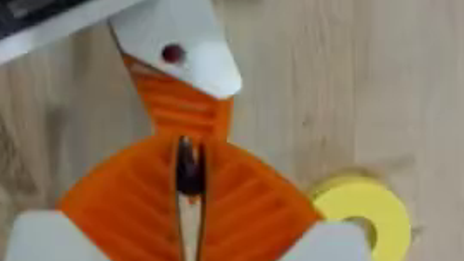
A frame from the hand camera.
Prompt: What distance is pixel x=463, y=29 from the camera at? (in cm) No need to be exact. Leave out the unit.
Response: 47

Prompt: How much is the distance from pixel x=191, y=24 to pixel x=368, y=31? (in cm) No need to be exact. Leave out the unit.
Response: 23

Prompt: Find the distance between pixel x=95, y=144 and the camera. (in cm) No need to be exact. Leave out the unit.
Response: 43

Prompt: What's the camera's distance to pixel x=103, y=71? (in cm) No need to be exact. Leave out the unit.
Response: 42

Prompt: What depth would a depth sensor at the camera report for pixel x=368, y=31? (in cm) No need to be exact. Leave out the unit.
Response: 45

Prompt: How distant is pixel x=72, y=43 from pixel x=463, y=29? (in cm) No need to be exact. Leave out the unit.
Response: 28

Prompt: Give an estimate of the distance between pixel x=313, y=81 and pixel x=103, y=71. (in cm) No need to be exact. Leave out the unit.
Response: 15

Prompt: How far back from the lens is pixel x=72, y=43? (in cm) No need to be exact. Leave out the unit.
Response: 41

